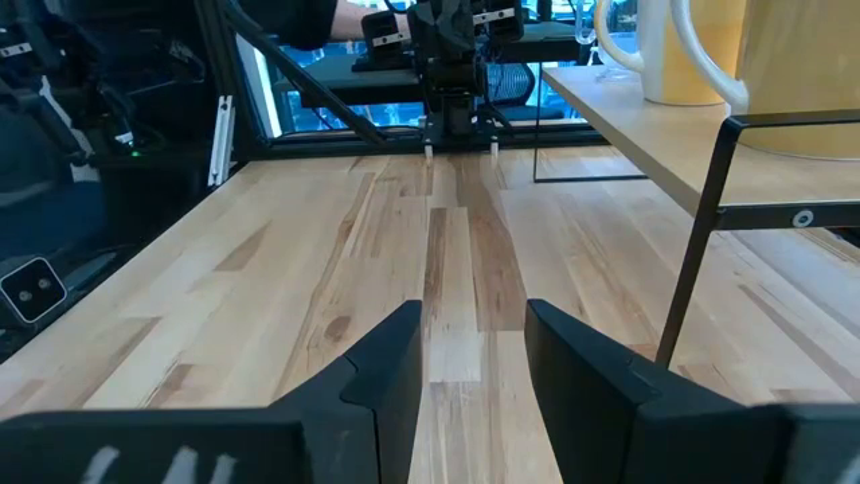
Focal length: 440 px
- The mug near (798, 55) sits on which side of the fingers, left or right?
= right
- Please say distance from gripper finger tip until the handle near (727, 85). (Unit: mm)
= 209
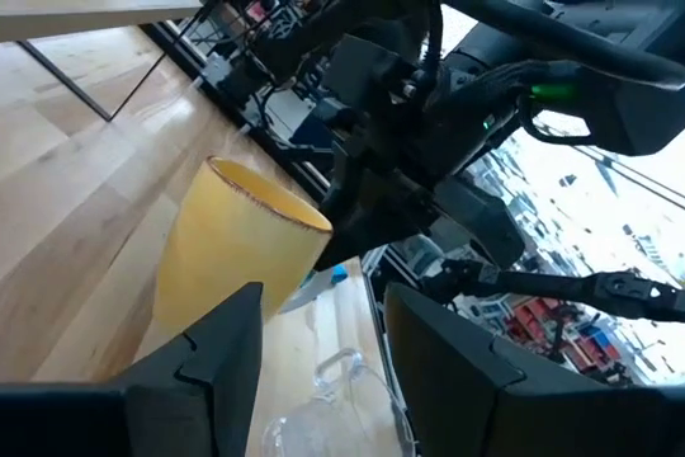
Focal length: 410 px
- The yellow mug sits on which side of the fingers, left or right?
= left
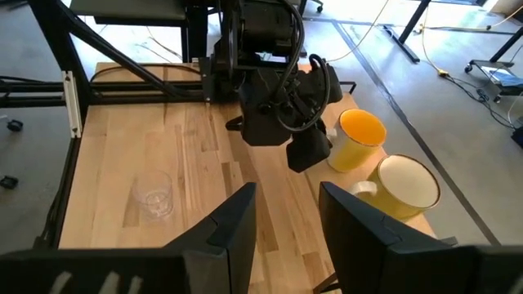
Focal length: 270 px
- The yellow mug near (400, 188) sits on which side of the fingers, left or right?
= right
